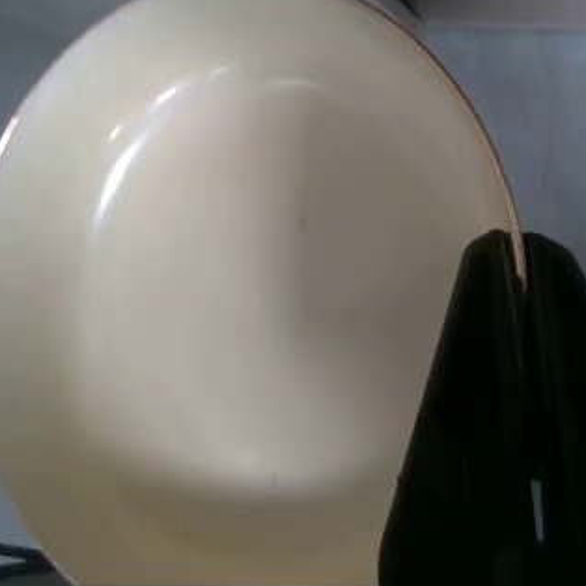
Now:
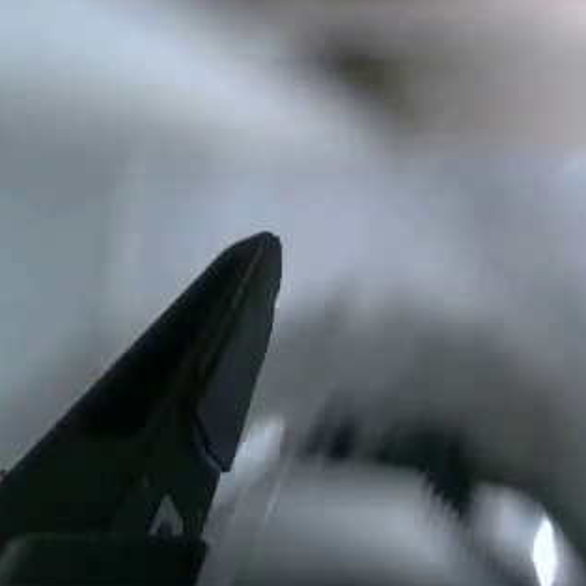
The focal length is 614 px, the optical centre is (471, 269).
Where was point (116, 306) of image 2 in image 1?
hidden
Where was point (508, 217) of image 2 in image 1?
[515, 104]
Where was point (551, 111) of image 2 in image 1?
out of view
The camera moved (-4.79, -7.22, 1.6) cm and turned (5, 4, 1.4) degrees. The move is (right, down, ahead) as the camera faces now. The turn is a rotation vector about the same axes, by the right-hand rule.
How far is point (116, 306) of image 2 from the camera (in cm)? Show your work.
Same point in image 1: hidden, so can't triangulate
Depth by eye ≈ 82.0 cm
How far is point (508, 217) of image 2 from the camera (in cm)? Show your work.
Same point in image 1: (515, 104)
Lens distortion: small
Corrected for the turn = (515, 104) rotated by (-5, -4, -1.4) degrees = (468, 160)
Disparity in y = 160 - 217 = -57 px
Pixels from centre = 160 - 269 = -109 px
Depth = (focal length · move down - pixels from centre · move ahead) / disparity = (614 · (-7.22) - (-109) · 1.6) / (-57) = (-4433.08 - (-174.4)) / (-57) = -4258.68 / (-57) = 74.7 cm
